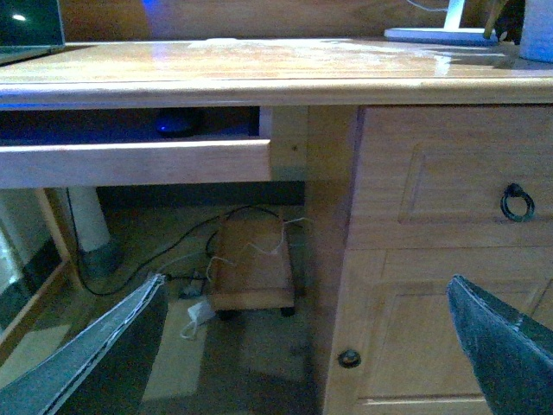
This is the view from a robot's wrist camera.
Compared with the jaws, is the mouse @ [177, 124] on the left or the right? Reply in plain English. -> Relative to my fingers, the mouse @ [177, 124] is on my left.
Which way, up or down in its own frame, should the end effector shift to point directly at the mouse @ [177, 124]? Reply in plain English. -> To aim directly at the mouse @ [177, 124], the end effector must shift, in its own frame, down.
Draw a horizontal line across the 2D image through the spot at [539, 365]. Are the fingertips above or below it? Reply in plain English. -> In the 2D image, the fingertips are above the spot at [539, 365].
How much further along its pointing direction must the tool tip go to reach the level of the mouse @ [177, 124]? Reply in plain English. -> Only counting the approach direction, the mouse @ [177, 124] is forward of the fingertip plane by 11.1 inches.
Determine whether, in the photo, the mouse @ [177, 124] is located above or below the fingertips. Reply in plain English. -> The mouse @ [177, 124] appears above the fingertips in the photo.
